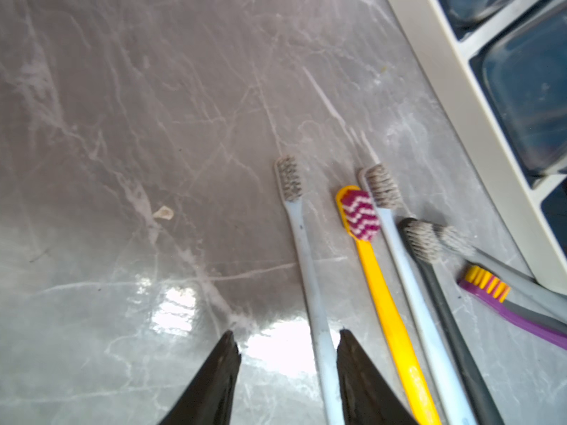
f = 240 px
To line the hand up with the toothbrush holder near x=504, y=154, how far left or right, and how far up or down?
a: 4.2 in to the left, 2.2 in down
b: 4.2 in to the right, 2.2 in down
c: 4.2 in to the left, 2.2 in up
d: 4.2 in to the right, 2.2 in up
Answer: d
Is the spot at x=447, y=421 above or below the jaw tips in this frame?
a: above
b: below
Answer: b
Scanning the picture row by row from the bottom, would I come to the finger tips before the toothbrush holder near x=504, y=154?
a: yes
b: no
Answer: a
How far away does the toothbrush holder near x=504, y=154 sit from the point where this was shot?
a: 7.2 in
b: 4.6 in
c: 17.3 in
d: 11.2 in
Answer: b
